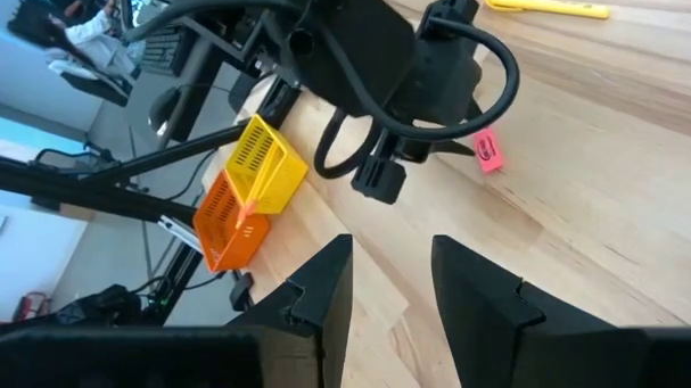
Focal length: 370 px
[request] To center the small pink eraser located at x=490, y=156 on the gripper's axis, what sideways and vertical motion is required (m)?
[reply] right by 0.114 m and down by 0.043 m
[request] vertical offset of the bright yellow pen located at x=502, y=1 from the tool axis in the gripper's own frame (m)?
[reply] up by 0.104 m
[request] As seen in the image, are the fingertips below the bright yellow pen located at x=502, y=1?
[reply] yes
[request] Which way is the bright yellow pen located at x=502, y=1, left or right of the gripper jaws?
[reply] right
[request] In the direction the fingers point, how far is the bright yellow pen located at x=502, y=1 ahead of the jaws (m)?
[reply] approx. 0.350 m
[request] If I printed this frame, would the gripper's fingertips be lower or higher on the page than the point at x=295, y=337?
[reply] higher
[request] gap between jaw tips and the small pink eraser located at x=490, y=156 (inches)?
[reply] approx. 11.0 in
